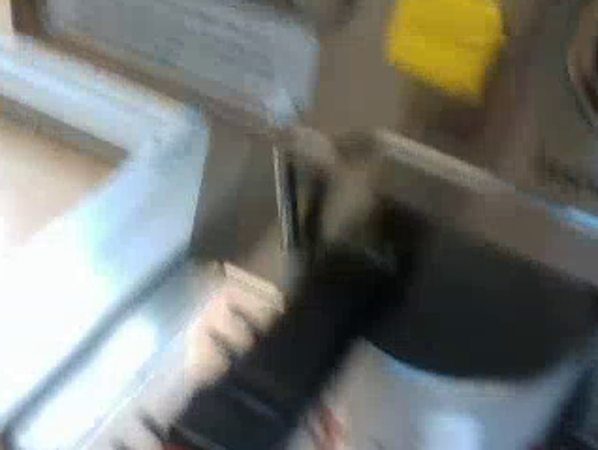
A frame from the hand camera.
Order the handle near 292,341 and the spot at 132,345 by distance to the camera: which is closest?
the handle near 292,341
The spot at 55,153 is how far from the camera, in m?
roughly 0.614 m
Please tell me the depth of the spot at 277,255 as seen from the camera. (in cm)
roughly 45.3 cm
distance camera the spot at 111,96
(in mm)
roughly 651 mm
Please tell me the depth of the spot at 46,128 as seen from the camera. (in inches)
roughly 24.2 in
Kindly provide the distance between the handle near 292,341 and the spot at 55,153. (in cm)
roughly 28.9 cm
